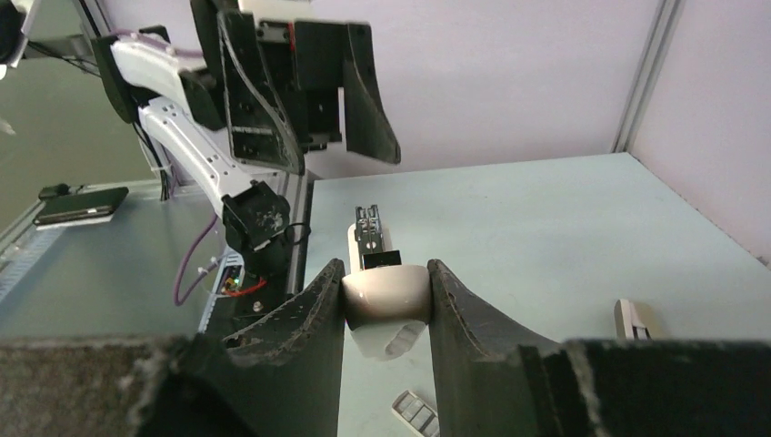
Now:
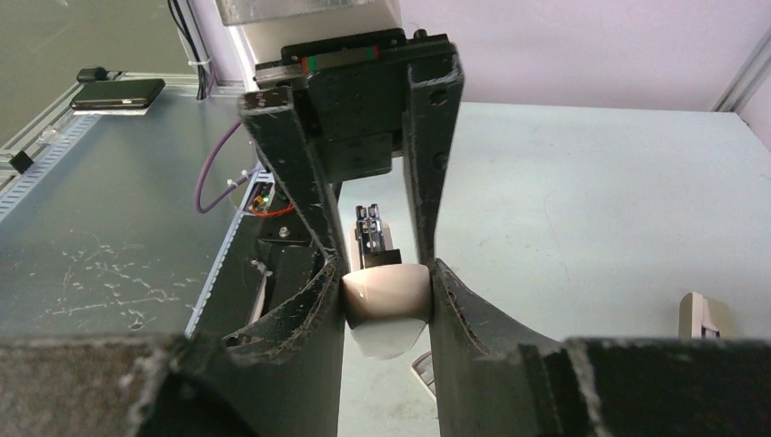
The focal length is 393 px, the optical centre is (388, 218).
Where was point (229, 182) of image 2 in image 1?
[200, 270]
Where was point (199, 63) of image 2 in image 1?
[161, 168]
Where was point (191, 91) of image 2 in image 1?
[154, 194]
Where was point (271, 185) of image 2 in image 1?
[240, 267]
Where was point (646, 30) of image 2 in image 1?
[541, 96]
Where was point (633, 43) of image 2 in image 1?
[533, 107]
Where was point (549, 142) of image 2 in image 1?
[483, 195]
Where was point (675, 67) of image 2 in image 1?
[571, 122]
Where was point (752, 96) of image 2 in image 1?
[634, 137]
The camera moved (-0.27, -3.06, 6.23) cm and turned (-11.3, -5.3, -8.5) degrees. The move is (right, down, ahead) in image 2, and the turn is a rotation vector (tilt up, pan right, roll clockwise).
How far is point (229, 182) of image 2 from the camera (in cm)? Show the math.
Match in image 1: (200, 270)
Lens distortion: small
Without the rotation = (200, 270) rotated by (11.3, 5.3, 8.5) degrees = (243, 167)
Parallax in y = 167 - 182 = -15 px
Pixels from centre = 167 - 218 = -51 px
Depth = (focal length * move down - pixels from centre * move ahead) / parallax = (393 * (-3.06) - (-51) * 6.23) / (-15) = (-1202.58 - (-317.73)) / (-15) = -884.85 / (-15) = 59.0 cm
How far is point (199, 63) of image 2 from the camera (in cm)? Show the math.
Match in image 1: (161, 168)
Lens distortion: small
Without the rotation = (161, 168) rotated by (11.3, 5.3, 8.5) degrees = (212, 59)
Parallax in x = 212 - 199 = 13 px
Pixels from centre = 212 - 388 = -176 px
Depth = (focal length * move right - pixels from centre * move ahead) / parallax = (393 * (-0.27) - (-176) * 6.23) / 13 = (-106.11 - (-1096.48)) / 13 = 990.37 / 13 = 76.2 cm
